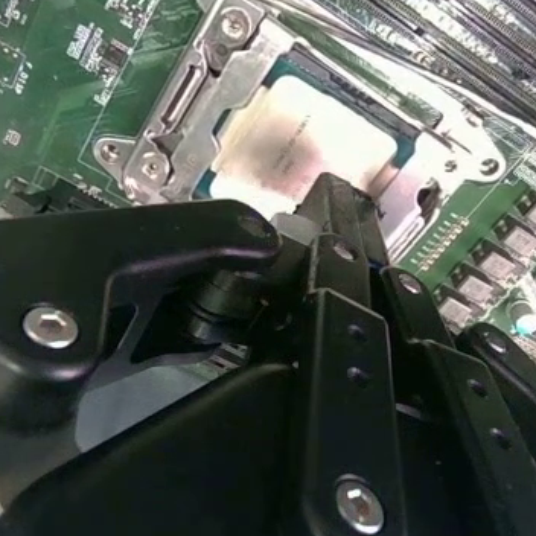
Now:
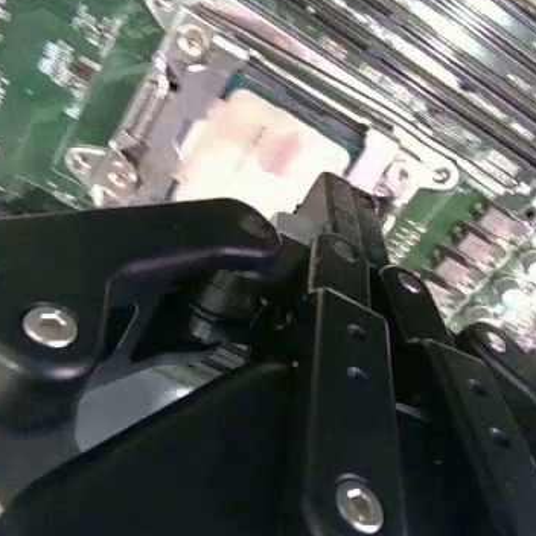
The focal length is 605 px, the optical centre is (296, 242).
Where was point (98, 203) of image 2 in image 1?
[128, 195]
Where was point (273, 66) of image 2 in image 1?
[319, 51]
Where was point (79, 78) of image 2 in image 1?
[110, 62]
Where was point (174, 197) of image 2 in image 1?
[209, 189]
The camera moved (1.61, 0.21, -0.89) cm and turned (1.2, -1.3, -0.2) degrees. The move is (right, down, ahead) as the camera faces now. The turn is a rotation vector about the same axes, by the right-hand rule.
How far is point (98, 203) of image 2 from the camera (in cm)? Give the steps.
Same point in image 1: (128, 195)
Lens distortion: small
Without the rotation = (128, 195) rotated by (-1.2, 1.3, 0.2) degrees = (143, 207)
Shift in x = 143 - 98 = 45 px
Pixels from centre = 143 - 296 = -153 px
Depth = (focal length * move right - pixels from centre * move ahead) / shift = (605 * 1.61 - (-153) * (-0.89)) / 45 = (974.05 - 136.17) / 45 = 837.88 / 45 = 18.6 cm
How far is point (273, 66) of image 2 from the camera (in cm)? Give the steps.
Same point in image 1: (319, 51)
Lens distortion: small
Without the rotation = (319, 51) rotated by (-1.2, 1.3, 0.2) degrees = (333, 65)
Shift in x = 333 - 273 = 60 px
Pixels from centre = 333 - 296 = 37 px
Depth = (focal length * move right - pixels from centre * move ahead) / shift = (605 * 1.61 - 37 * (-0.89)) / 60 = (974.05 - (-32.93)) / 60 = 1006.98 / 60 = 16.8 cm
